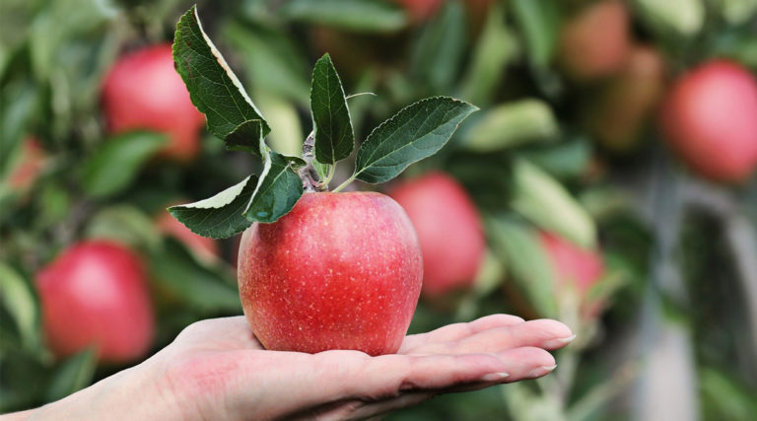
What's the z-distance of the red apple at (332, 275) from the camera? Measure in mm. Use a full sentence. In this image, the depth of the red apple at (332, 275) is roughly 567 mm.
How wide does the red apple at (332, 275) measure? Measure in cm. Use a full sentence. A grasp on the red apple at (332, 275) requires a jaw opening of about 7.4 cm.
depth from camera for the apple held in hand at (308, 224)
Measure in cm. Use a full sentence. The depth of the apple held in hand at (308, 224) is 56.7 cm.
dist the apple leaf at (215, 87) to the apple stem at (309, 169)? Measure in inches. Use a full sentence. As the crow flies, the apple leaf at (215, 87) to the apple stem at (309, 169) is 2.3 in.
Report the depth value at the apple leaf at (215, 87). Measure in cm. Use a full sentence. The apple leaf at (215, 87) appears at a camera distance of 54.7 cm.
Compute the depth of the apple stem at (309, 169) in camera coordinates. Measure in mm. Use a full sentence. The apple stem at (309, 169) sits 583 mm from the camera.
